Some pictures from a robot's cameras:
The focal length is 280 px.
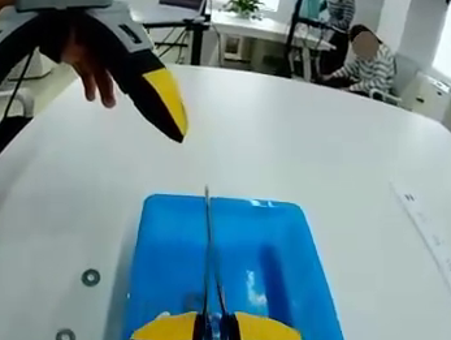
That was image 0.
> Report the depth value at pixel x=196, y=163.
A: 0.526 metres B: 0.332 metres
B
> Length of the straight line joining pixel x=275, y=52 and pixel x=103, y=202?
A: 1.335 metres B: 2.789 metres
B
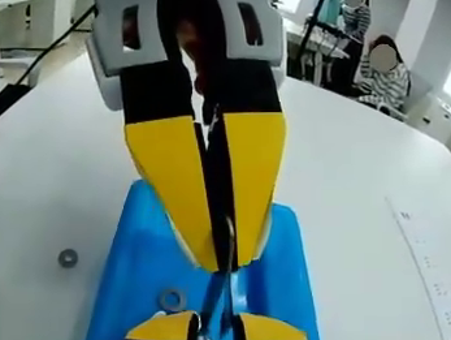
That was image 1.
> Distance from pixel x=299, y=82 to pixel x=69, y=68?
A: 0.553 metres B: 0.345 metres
A
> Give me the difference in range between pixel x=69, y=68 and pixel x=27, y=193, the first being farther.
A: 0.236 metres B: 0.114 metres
A
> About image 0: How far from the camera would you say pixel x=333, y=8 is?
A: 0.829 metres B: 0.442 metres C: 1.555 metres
C
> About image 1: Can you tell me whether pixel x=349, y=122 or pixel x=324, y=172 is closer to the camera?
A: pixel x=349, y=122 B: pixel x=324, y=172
B
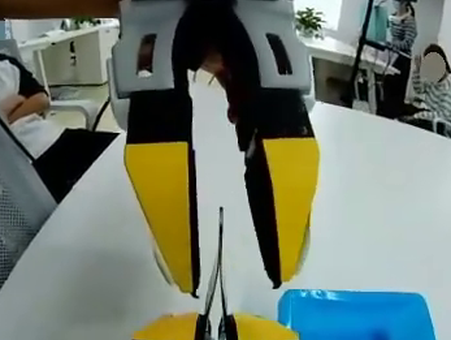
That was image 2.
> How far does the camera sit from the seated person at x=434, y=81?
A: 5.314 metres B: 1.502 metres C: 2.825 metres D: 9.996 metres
B
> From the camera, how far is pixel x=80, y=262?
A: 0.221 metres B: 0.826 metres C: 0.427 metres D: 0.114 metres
A
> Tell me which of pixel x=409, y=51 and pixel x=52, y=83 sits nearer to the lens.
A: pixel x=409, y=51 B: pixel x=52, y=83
A
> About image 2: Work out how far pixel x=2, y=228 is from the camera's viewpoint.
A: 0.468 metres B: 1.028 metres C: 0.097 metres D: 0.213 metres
D
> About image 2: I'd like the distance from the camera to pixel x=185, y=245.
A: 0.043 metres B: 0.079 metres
B
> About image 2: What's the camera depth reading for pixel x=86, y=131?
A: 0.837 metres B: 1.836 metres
A
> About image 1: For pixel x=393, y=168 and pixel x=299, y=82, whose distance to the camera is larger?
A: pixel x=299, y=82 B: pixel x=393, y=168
A
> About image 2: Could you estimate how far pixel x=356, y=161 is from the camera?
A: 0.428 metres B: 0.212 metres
A
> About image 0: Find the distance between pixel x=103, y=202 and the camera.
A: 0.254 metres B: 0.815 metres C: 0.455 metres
A
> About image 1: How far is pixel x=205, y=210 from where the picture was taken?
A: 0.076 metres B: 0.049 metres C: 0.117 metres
A
